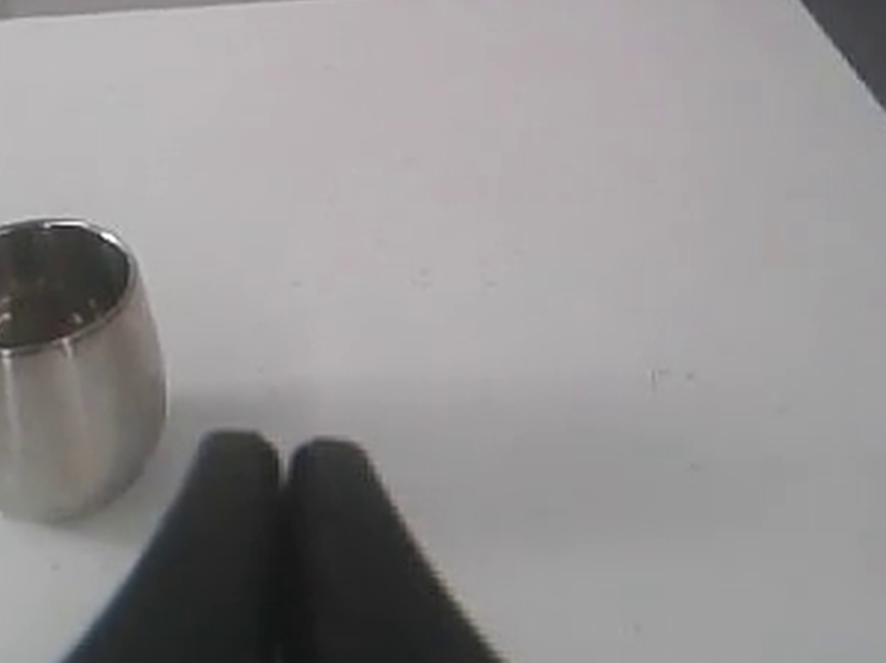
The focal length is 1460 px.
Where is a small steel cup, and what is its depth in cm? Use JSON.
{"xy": [40, 353], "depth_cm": 42.1}
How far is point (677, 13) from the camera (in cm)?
73.3
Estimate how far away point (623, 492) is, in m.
0.459
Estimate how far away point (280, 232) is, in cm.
59.6
